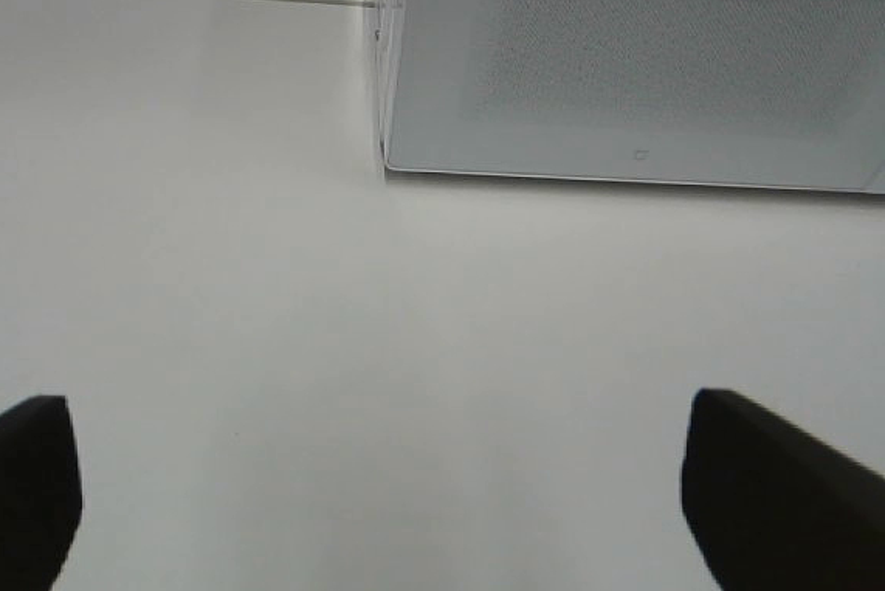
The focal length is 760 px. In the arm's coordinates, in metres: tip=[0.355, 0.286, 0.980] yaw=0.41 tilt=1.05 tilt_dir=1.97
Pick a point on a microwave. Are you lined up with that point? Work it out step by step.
Microwave: at (645, 47)
Where the gripper would land if it went straight down: below the image
Gap right in the image ≈ 0.149 m
Gap up in the image ≈ 0.303 m
Image right, in the arm's axes = (cos(yaw), sin(yaw)) = (cos(0.41), sin(0.41)) = (0.917, 0.399)
Image up, in the arm's axes = (-sin(yaw), cos(yaw)) = (-0.399, 0.917)
Move = gap right × image right + gap up × image up = 0.149 × (0.917, 0.399) + 0.303 × (-0.399, 0.917) = (0.016, 0.337) m
Goal = tip + move = (0.355, 0.286) + (0.016, 0.337) = (0.371, 0.623) m
Distance to move = √(0.016² + 0.337²) = 0.337 m
Lined up (within 0.02 m)? 0.337 ≥ 0.02, so no
